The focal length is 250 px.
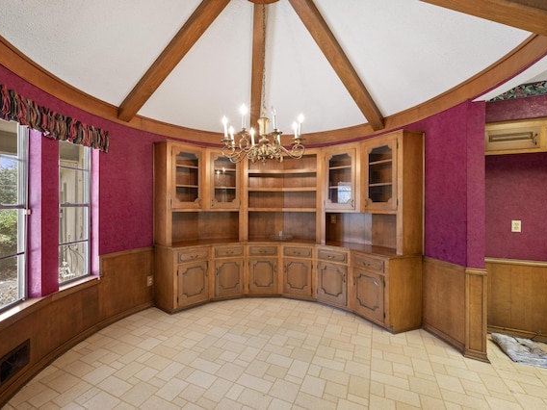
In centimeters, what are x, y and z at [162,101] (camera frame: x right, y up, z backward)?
(-143, 133, -311)

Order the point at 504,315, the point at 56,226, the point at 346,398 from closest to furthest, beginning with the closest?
the point at 346,398 → the point at 56,226 → the point at 504,315

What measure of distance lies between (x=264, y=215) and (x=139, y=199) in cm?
196

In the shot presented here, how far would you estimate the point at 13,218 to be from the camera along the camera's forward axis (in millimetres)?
1990

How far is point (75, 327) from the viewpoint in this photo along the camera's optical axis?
2.48 m

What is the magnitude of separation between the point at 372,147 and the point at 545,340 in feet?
9.16

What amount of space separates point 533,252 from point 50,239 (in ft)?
16.4

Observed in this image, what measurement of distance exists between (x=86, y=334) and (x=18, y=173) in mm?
1776

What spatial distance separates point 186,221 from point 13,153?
2.13 meters

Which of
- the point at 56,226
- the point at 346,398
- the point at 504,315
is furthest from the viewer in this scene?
the point at 504,315

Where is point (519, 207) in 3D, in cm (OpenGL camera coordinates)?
(276, -3, -288)

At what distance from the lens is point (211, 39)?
2.50 m

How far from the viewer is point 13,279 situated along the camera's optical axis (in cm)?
202

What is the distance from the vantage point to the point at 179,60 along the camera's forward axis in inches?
98.8

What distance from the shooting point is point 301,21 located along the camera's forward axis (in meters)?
2.35

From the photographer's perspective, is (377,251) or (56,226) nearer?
(56,226)

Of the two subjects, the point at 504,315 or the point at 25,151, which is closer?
the point at 25,151

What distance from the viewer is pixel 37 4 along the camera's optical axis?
5.35 feet

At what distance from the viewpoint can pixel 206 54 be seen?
104 inches

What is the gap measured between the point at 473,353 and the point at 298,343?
1666mm

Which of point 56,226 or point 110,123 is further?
point 110,123

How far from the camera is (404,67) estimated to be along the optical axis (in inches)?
102

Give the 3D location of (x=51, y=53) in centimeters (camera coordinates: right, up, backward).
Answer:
(-185, 126, -198)
